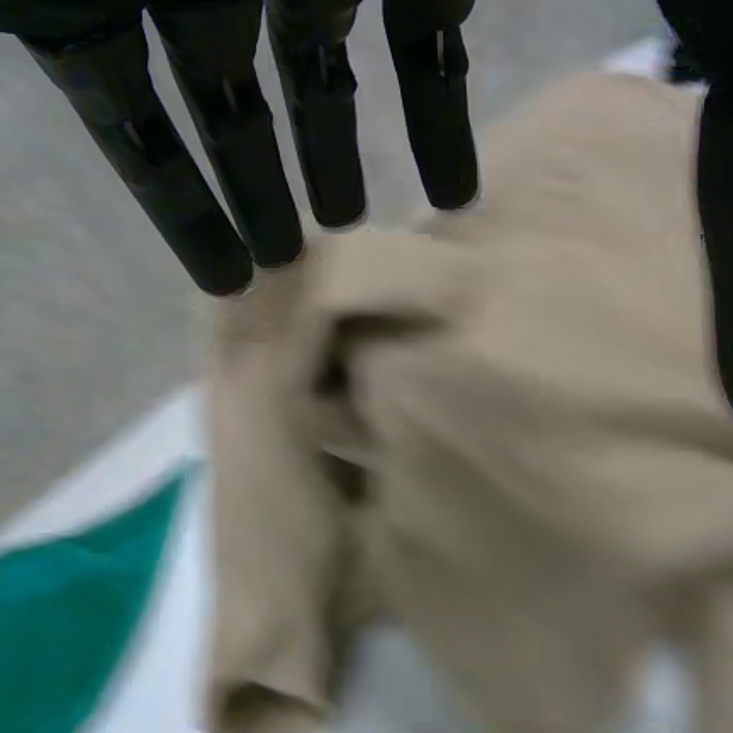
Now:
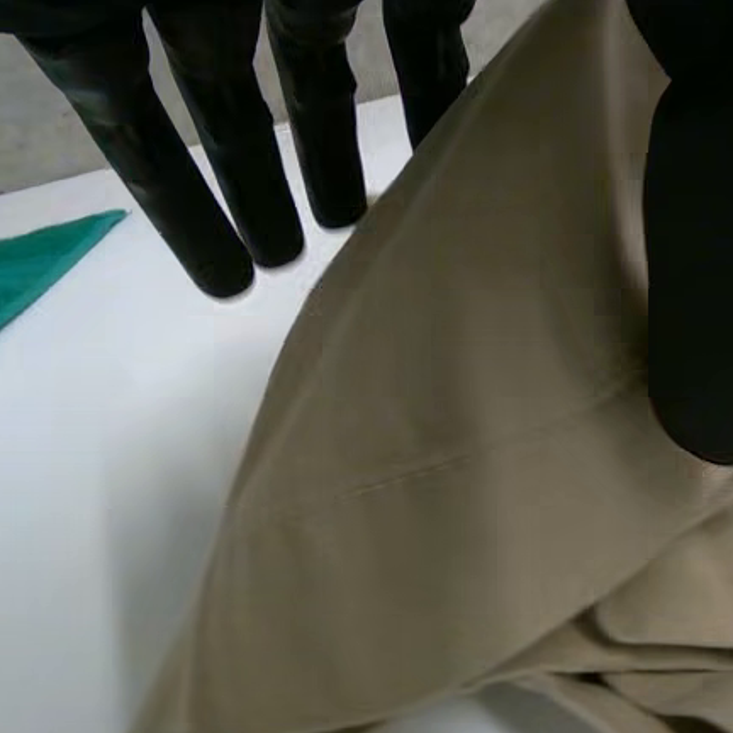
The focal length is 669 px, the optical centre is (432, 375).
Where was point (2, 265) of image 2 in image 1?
[119, 543]
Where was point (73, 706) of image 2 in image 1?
out of view
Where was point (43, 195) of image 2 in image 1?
[110, 454]
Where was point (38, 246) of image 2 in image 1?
[137, 514]
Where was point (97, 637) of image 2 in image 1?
out of view
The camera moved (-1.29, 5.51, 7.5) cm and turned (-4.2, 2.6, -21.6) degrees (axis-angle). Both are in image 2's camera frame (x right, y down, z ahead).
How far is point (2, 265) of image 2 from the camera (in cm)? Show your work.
Match in image 1: (119, 543)
Lens distortion: small
Corrected for the turn = (119, 543) rotated by (4.2, -2.6, 21.6) degrees = (53, 363)
Disparity in y = 363 − 265 = 98 px
Pixels from centre = 363 − 375 = -12 px
Depth = (focal length × move down − pixels from centre × move ahead) / disparity = (669 × 5.51 − (-12) × 7.5) / 98 = (3686.19 − (-90)) / 98 = 3776.19 / 98 = 38.5 cm
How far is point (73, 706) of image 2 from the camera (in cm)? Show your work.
Match in image 1: out of view, so can't triangulate
Estimated depth ≈ 17.2 cm
